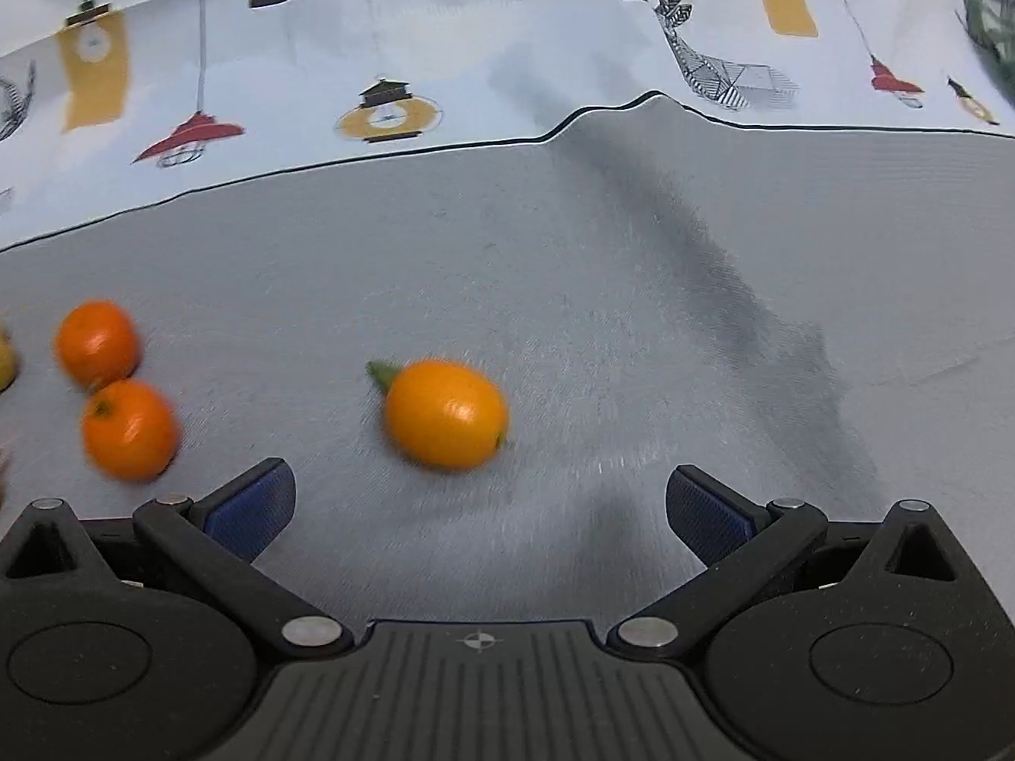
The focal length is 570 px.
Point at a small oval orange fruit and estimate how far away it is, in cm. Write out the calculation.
Location: (446, 415)
Edges: (384, 418), (508, 409)
Size in pixels = sqrt((508 - 384)^2 + (418 - 409)^2) = 124 px
Physical size: about 4.1 cm
Distance from the camera = focal length * physical size / size in pixels = 570 * 4.1 / 124 = 18.8 cm
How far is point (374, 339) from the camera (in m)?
0.224
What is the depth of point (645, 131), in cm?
28.7
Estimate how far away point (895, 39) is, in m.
0.424
